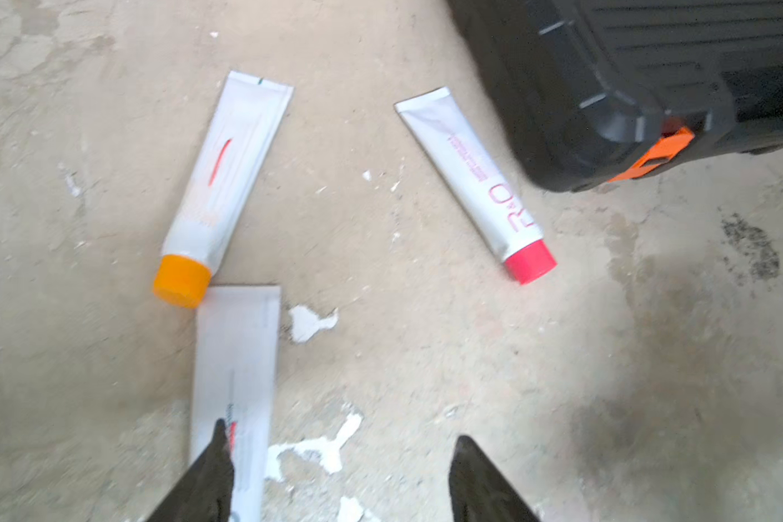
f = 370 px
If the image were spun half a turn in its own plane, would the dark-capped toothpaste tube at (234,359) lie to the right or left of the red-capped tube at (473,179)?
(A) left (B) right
B
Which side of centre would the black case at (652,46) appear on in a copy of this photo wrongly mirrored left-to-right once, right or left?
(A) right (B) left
B
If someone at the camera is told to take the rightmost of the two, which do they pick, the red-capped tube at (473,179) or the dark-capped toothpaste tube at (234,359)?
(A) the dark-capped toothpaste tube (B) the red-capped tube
B
